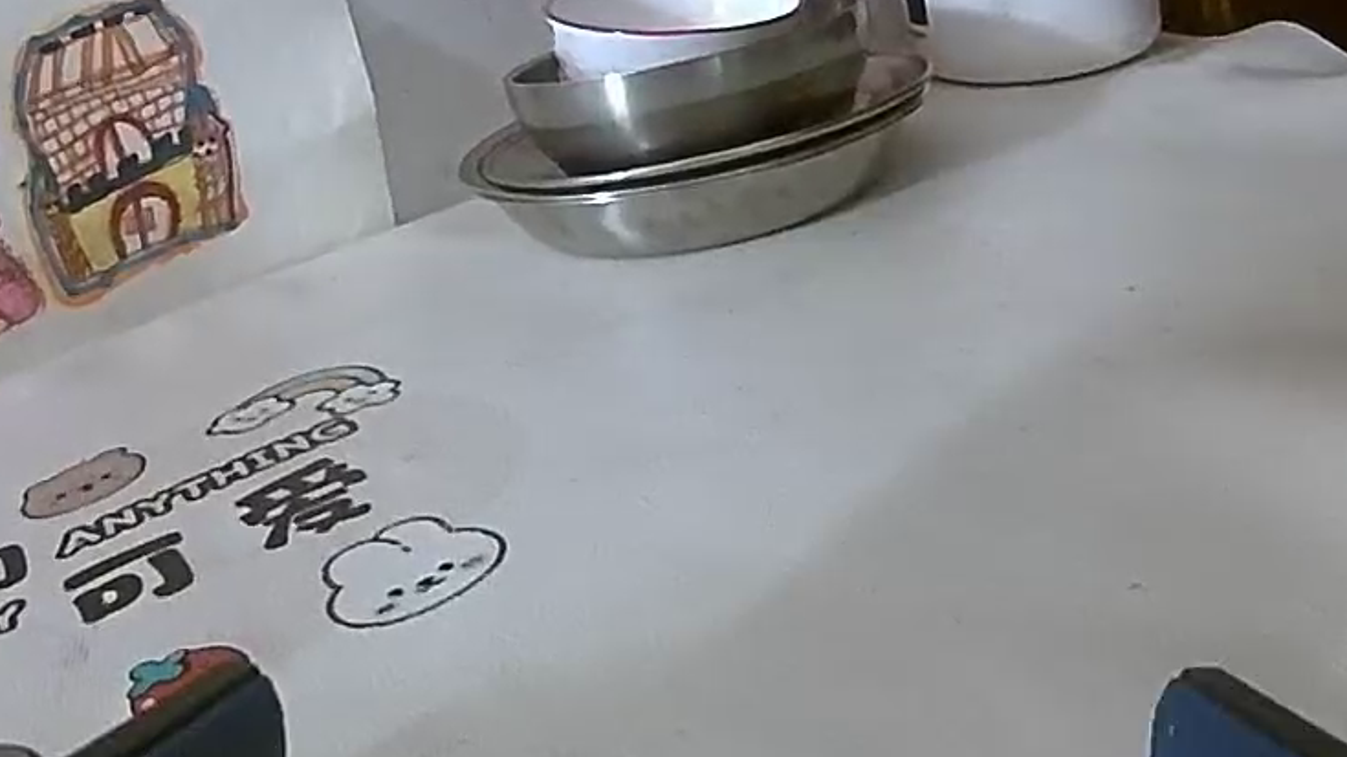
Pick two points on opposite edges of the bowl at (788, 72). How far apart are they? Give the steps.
Physical size ≈ 11.4 cm
Edges: (523, 127), (863, 54)
Apparent size = √((863 − 523)² + (127 − 54)²) = 348 px
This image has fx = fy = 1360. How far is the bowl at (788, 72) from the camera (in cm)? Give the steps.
Distance = focal length × physical size / apparent size = 1360 × 11.4 / 348 = 44.6 cm
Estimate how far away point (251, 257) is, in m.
0.500
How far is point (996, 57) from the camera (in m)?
0.543
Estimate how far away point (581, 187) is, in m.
0.412
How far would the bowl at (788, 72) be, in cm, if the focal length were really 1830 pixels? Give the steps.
Distance = focal length × physical size / apparent size = 1830 × 11.4 / 348 = 59.9 cm
